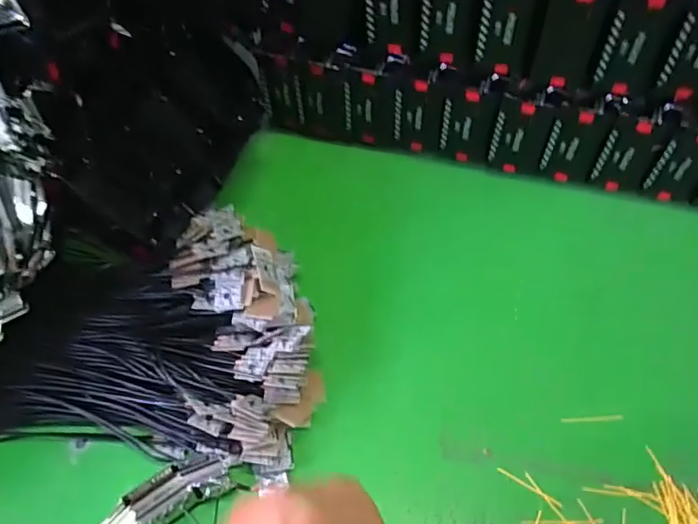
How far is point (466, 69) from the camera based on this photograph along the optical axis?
21.80 inches

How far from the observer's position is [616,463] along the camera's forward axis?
41.1 cm

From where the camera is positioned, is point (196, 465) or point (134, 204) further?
point (134, 204)

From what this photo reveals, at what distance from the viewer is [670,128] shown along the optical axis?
0.53 meters

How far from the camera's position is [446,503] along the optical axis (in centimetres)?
39.6

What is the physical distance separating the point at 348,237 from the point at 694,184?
0.38 metres

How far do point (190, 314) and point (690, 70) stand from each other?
1.617 ft

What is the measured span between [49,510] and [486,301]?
0.40 meters

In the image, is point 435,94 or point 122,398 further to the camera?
point 435,94

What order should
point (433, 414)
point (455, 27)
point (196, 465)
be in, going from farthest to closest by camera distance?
point (455, 27)
point (433, 414)
point (196, 465)

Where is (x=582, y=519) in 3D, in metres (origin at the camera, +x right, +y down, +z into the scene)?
(0.174, 0.192, 0.384)

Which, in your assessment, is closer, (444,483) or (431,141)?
(444,483)

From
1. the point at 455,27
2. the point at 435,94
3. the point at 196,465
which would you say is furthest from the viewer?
the point at 435,94

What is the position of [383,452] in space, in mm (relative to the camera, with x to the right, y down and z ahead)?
(28, 152, 424)

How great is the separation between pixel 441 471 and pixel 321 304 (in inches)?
7.48

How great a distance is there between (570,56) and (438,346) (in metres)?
0.29

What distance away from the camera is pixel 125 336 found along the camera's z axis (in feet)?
1.54

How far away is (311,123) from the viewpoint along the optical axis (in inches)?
26.21

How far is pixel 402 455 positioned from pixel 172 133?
42.6 centimetres

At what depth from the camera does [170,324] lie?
47.5cm

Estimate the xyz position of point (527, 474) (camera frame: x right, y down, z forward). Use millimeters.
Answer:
(139, 165, 407)

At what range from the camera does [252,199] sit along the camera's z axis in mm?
597

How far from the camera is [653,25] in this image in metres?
0.47
